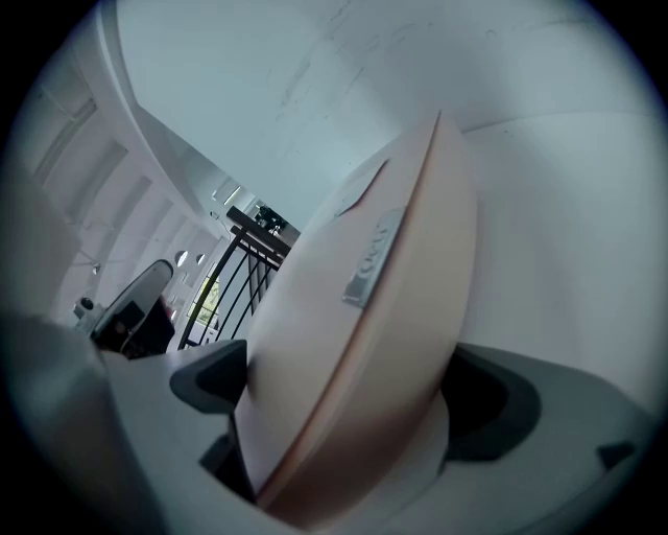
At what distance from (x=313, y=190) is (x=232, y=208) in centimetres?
167.2

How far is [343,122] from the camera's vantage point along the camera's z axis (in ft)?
0.904

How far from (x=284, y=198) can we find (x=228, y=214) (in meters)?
1.453

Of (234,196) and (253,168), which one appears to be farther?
(234,196)

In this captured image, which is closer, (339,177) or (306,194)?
(339,177)

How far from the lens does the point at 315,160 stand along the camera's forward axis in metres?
0.412

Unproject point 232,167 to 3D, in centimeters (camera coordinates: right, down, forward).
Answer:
(-52.1, -49.0, 61.7)

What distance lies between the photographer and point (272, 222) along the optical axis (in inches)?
200.81

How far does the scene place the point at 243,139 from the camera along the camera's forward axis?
1.392 feet

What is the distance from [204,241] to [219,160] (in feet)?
16.231

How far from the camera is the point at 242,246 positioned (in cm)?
176.6

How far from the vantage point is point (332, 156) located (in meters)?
0.375

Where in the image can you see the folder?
(355, 303)

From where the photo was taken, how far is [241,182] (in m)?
0.708

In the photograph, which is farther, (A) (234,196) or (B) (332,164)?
(A) (234,196)

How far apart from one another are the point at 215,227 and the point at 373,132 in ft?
16.312

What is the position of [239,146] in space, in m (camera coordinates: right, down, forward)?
(-0.382, -0.467, 0.466)

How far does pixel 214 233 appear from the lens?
3988 millimetres
